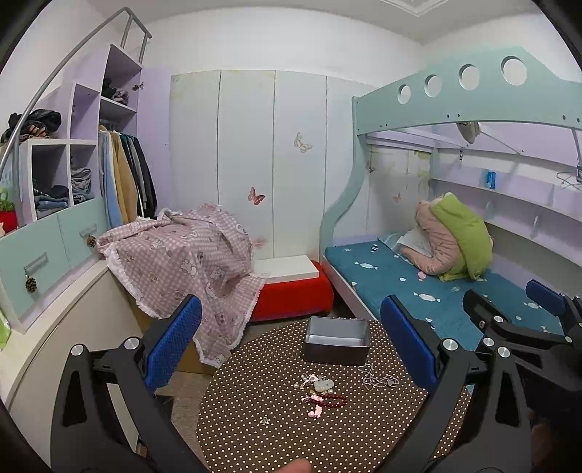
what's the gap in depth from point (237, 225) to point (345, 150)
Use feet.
I'd say 0.8 ft.
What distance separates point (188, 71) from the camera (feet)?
Somewhere near 3.9 ft.
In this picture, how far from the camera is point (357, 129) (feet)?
I'd estimate 5.1 ft.
